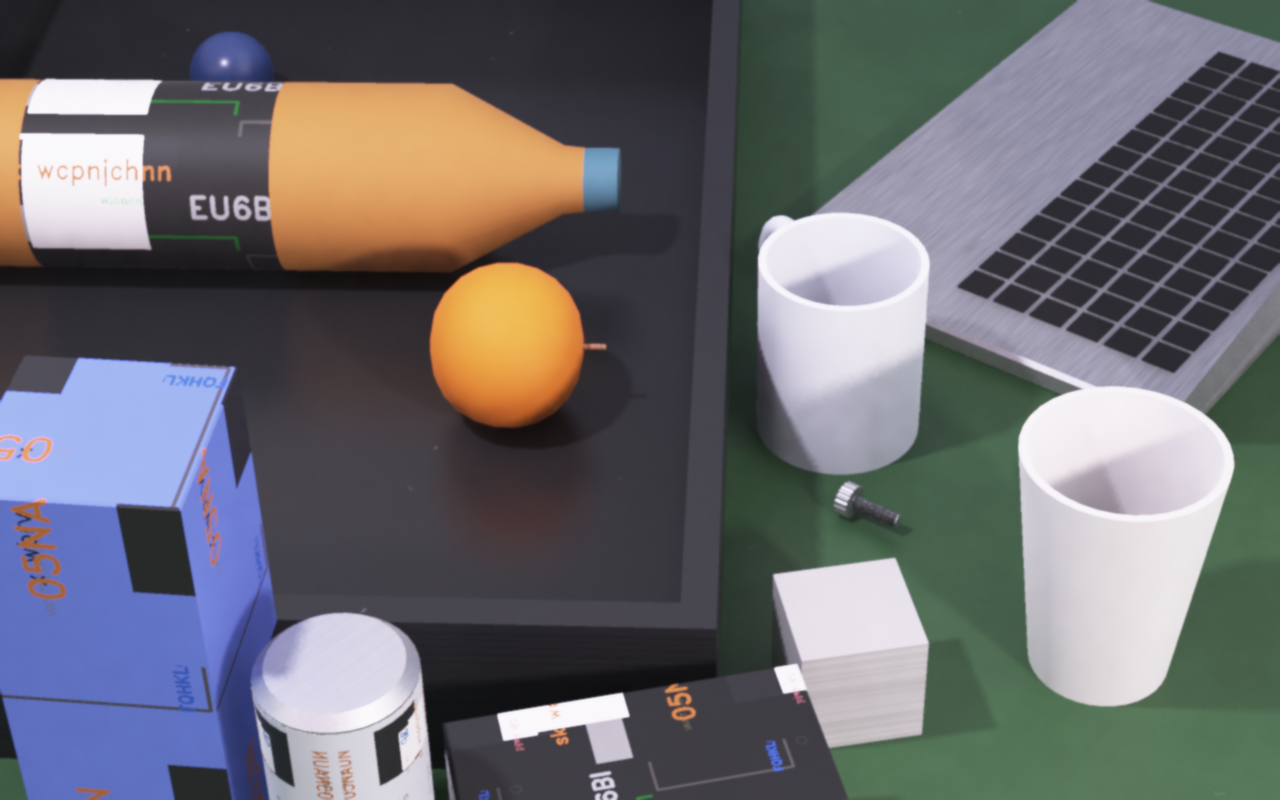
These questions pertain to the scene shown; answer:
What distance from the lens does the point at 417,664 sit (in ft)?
2.512

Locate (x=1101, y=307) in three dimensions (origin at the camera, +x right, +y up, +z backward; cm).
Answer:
(21.0, 4.2, -110.8)

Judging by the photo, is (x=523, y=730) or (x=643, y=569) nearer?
(x=523, y=730)

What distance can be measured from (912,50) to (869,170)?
0.142 metres

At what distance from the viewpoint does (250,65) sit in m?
1.247

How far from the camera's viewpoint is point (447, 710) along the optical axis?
888 millimetres

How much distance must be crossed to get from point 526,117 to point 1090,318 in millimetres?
329

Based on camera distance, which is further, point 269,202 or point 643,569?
point 269,202

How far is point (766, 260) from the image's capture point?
3.342 feet

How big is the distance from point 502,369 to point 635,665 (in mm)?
191

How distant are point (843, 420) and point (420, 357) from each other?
0.673ft

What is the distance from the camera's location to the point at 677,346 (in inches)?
43.57

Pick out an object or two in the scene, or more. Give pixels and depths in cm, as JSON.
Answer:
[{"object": "cup", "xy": [1110, 563], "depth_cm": 87.2}, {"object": "bottle", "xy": [277, 176], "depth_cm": 110.0}]

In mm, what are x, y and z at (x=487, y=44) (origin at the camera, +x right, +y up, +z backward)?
(-83, 194, -1325)

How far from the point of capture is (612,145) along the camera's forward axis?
1242 millimetres

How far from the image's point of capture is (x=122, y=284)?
1.153 meters

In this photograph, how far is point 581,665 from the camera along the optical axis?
871 mm
